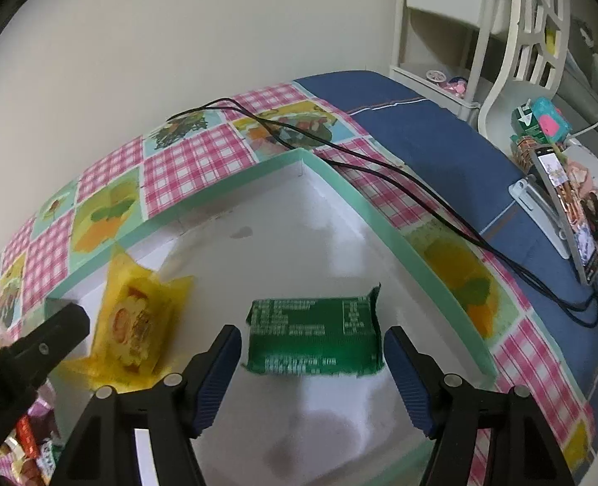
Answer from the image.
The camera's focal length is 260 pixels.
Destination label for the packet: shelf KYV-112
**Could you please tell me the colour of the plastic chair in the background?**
The plastic chair in the background is white.

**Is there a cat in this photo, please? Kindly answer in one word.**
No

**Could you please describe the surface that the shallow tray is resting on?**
The tray is resting on a surface covered with a pink-and-white checked cloth that has fruit pictures on it.

**Let me check the distance from point x=350, y=286 to the green snack packet at x=314, y=335.**
Just about 0.054 m.

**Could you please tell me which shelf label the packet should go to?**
The packet should go to shelf KYV-112.

**Tell me how far into the scene the yellow snack packet at x=137, y=329 sits, measured from the camera.**
It's roughly 0.120 m from the lens.

**Is point x=218, y=373 at less than 0.036 m from the camera?**
No

**For this image, determine the depth of the green snack packet at x=314, y=335.**
0.128 m or so.

